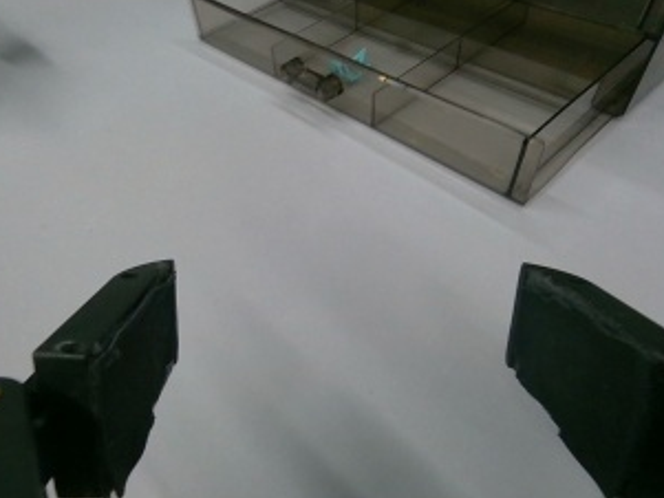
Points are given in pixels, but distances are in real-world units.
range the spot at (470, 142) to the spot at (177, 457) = 154 mm.
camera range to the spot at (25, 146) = 236 mm.
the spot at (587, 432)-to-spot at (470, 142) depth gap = 115 mm.
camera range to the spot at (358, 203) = 199 mm.
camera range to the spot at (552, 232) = 187 mm.
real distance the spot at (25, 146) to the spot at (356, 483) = 229 mm.
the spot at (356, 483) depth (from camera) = 128 mm.
